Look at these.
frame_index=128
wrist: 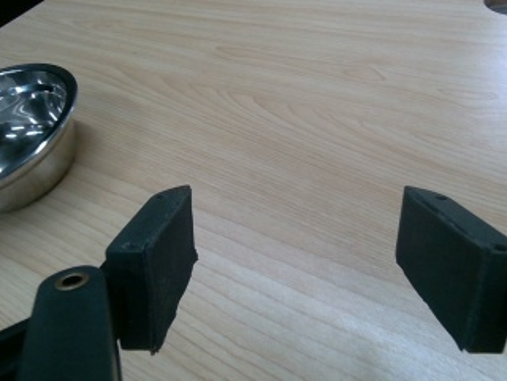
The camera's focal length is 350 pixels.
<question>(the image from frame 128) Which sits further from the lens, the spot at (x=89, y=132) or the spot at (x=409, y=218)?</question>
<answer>spot at (x=89, y=132)</answer>
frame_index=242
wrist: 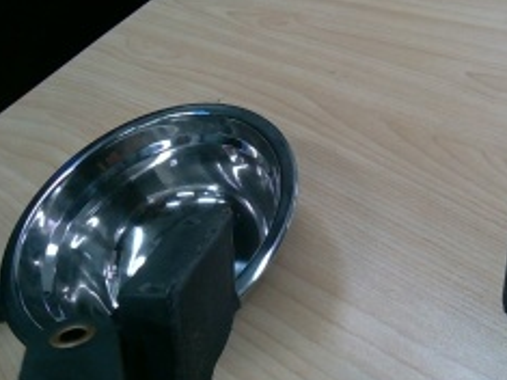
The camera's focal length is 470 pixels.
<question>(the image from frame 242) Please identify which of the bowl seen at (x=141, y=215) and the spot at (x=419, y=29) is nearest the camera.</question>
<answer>bowl seen at (x=141, y=215)</answer>
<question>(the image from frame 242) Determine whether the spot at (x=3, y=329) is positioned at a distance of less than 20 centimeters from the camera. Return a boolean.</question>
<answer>false</answer>
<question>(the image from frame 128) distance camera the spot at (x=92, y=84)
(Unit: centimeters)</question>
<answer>32.2</answer>
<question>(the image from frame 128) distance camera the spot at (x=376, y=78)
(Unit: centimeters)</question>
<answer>25.4</answer>
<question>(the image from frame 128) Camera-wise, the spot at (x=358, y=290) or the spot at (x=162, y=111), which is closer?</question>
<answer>spot at (x=358, y=290)</answer>
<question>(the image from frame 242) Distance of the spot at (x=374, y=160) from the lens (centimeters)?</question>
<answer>24.7</answer>
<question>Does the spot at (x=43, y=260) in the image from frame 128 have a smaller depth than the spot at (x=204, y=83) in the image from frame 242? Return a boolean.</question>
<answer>true</answer>
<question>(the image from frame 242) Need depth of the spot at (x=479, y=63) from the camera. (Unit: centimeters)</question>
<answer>26.7</answer>
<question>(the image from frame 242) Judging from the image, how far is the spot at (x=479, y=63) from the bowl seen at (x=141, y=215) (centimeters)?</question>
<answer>21.3</answer>
